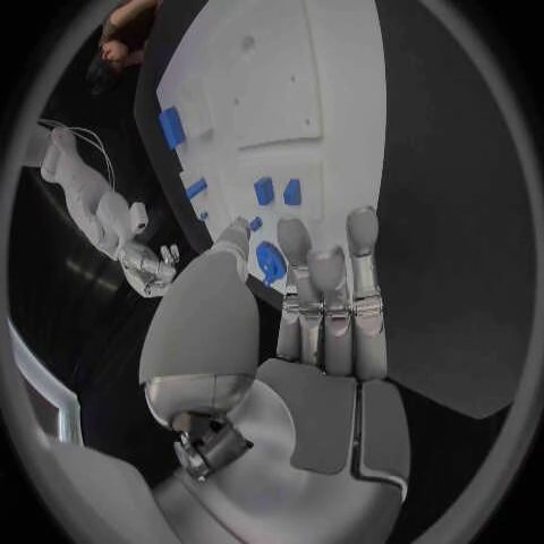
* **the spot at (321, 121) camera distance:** 4in
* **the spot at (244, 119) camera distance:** 5in
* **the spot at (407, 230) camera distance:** 4in
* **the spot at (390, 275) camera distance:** 6in
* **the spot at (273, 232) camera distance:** 9in
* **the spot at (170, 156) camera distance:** 12in
